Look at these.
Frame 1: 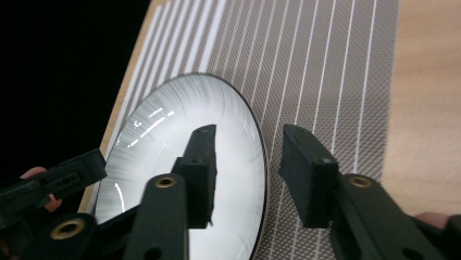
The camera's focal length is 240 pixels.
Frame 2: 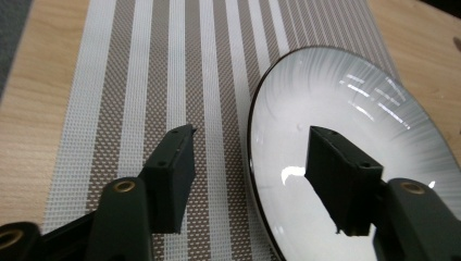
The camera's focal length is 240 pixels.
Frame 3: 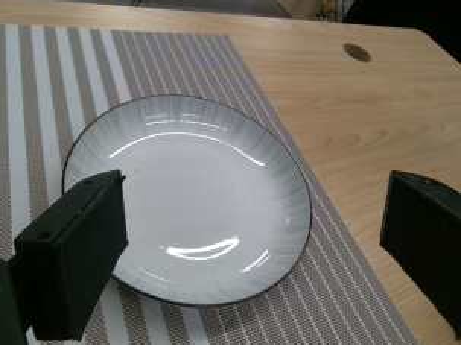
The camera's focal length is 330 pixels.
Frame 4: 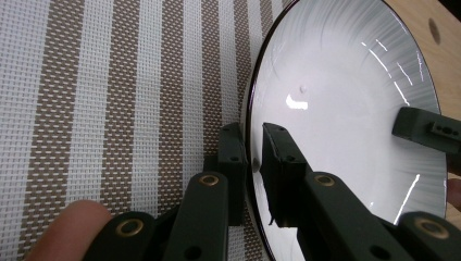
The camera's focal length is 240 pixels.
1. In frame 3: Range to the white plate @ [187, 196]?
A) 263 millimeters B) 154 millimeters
A
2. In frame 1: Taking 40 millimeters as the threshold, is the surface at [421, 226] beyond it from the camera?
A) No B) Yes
B
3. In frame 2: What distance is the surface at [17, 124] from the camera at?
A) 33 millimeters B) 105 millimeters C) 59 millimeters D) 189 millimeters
B
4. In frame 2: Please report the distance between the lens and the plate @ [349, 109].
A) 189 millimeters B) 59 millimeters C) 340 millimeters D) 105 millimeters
A
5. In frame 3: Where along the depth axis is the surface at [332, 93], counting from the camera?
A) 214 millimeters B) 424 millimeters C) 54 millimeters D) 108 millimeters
B
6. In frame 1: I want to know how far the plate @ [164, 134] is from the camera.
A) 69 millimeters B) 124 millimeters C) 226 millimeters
C
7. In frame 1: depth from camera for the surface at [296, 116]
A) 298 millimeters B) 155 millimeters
B
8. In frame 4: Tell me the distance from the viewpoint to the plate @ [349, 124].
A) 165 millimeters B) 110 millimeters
A
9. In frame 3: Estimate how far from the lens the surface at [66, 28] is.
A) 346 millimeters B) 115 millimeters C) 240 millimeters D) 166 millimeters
A
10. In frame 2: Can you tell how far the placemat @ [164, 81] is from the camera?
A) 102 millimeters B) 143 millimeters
B
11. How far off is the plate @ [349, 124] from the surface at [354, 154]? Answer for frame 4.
21 millimeters.
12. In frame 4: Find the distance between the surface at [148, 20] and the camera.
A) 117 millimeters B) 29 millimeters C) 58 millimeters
A
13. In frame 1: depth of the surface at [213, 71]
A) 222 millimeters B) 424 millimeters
A
